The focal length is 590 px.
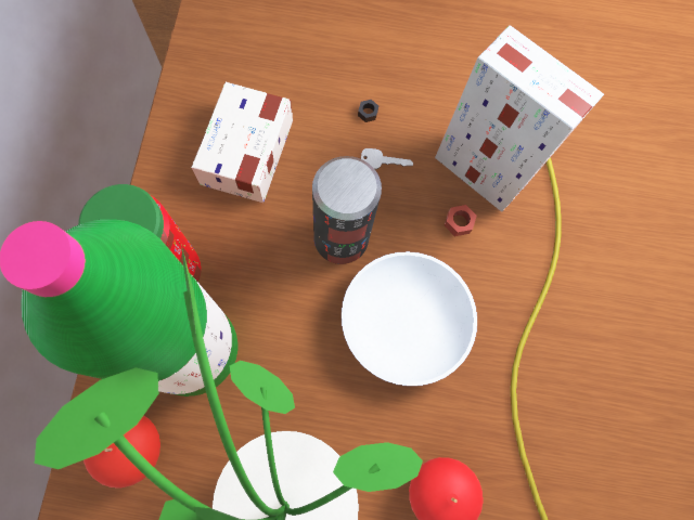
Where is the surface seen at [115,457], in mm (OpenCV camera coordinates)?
(-184, 157, 460)

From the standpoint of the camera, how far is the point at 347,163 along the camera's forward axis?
45.4 cm

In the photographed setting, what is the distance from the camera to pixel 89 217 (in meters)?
0.418

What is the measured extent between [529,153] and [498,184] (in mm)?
73

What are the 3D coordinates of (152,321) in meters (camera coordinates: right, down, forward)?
(-0.102, 0.032, 0.303)

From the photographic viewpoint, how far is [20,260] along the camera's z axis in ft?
0.795

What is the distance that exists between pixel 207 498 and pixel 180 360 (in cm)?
20.2

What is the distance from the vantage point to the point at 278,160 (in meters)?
0.594

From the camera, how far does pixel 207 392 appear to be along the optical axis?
219 millimetres

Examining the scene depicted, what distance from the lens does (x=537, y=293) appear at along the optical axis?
57.1 cm

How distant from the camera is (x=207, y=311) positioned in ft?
1.307

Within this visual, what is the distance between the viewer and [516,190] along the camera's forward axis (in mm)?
542

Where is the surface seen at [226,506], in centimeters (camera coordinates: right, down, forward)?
(-8.7, 17.7, 42.0)

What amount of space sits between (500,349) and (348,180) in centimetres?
22.7

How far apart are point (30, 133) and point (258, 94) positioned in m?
0.479

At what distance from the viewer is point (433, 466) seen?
0.485m

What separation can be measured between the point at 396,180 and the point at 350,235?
0.138 m

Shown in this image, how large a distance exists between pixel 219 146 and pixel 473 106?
0.764 feet
